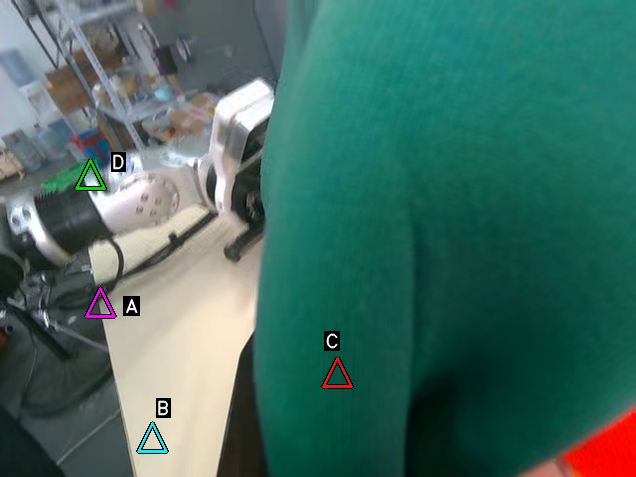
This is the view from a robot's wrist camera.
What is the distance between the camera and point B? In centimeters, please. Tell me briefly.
Somewhere near 24.3 centimetres.
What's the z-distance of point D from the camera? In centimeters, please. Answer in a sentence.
The camera is 34.0 centimetres from point D.
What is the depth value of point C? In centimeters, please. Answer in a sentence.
It's roughly 5.3 centimetres from the lens.
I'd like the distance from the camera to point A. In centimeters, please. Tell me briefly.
39.4 centimetres or so.
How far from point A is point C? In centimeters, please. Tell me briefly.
40.7 centimetres or so.
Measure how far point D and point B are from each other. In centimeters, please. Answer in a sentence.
I'd say 22.6 centimetres.
